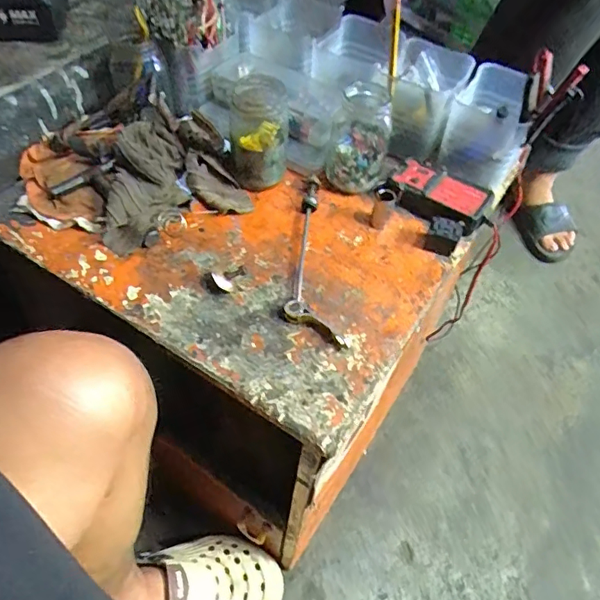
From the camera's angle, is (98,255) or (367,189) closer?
(98,255)

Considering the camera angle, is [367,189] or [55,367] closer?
[55,367]

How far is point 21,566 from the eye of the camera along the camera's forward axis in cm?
28.0

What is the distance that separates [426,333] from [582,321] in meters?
0.541

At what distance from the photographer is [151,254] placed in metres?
0.515

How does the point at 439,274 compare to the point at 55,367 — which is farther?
the point at 439,274

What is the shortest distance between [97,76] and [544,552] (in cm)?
92.5

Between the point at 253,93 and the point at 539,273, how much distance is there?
36.33 inches

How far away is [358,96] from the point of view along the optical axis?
0.552 meters

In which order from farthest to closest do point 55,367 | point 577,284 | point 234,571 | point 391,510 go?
point 577,284 > point 391,510 > point 234,571 > point 55,367

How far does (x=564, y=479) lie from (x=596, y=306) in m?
0.433

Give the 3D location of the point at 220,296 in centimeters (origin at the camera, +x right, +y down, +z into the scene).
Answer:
(-7.4, -0.4, 48.5)

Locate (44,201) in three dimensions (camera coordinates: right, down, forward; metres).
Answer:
(-0.264, -0.102, 0.542)

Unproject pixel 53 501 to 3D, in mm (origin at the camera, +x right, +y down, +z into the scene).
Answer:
(-166, 135, 353)

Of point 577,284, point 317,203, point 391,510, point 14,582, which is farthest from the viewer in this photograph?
point 577,284

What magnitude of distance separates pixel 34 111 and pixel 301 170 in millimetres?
294

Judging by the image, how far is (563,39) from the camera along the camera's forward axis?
30.30 inches

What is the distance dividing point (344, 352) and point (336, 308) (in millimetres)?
51

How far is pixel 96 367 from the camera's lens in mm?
377

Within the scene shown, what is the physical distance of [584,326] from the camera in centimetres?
111.5

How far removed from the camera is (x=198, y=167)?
56.9 centimetres

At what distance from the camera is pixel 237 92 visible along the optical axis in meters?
0.531

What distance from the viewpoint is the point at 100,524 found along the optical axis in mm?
436
